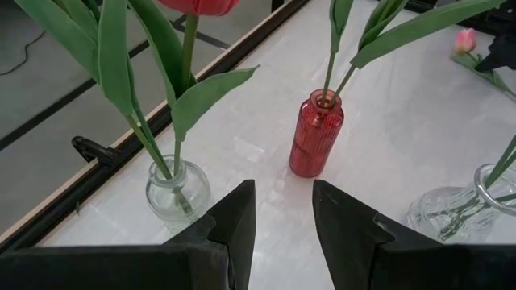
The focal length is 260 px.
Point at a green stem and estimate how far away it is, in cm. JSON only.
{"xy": [192, 18], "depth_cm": 9.7}
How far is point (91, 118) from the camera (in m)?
1.511
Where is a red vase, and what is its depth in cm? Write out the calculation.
Position in the image: (321, 116)
Opposite edges: (296, 129), (335, 137)
Apparent size = sqrt((335 - 296)**2 + (137 - 129)**2) = 40 px
Physical size ~ 4.7 cm
Distance = focal length * physical size / apparent size = 260 * 4.7 / 40 = 30.6 cm
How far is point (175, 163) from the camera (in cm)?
21.5
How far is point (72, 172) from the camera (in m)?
1.316
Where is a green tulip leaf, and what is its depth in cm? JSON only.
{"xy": [114, 64], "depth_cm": 15.2}
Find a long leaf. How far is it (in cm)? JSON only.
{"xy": [199, 97], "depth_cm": 12.6}
